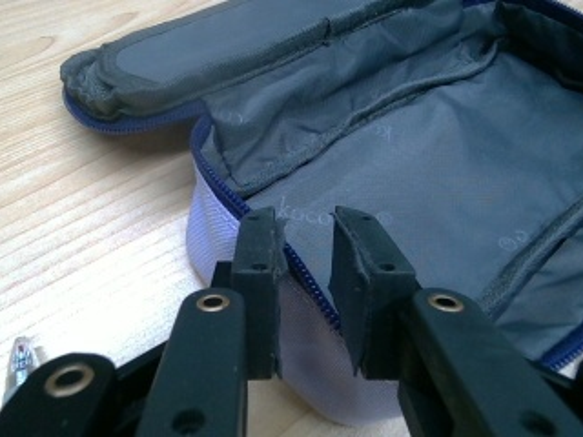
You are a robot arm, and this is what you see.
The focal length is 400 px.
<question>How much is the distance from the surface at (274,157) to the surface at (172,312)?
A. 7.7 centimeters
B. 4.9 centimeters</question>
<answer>A</answer>
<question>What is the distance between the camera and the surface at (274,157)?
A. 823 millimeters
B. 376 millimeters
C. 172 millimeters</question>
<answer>C</answer>
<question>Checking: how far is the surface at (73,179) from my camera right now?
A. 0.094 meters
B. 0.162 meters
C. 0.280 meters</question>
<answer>B</answer>
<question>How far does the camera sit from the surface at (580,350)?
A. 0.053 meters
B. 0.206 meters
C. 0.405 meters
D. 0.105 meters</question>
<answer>D</answer>
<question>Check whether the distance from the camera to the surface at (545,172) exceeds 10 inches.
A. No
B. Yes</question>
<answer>A</answer>
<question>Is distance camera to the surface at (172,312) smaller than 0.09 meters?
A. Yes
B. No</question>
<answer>B</answer>
